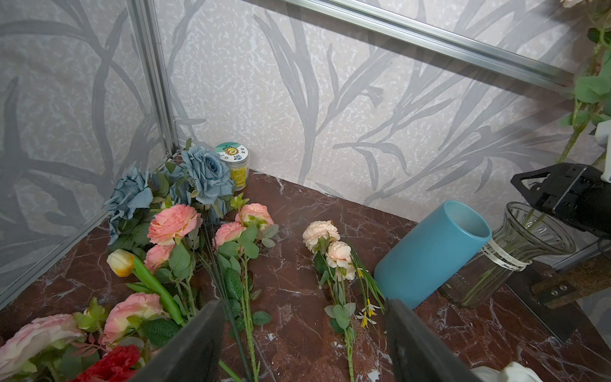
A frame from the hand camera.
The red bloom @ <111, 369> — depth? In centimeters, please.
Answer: Approximately 21.5 cm.
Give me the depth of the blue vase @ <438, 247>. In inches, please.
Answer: Approximately 12.7 in.
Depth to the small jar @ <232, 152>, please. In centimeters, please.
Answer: Approximately 50.9 cm.
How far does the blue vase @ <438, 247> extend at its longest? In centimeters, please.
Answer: Approximately 21.3 cm.
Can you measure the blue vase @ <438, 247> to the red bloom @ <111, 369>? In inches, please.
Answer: Approximately 16.6 in.
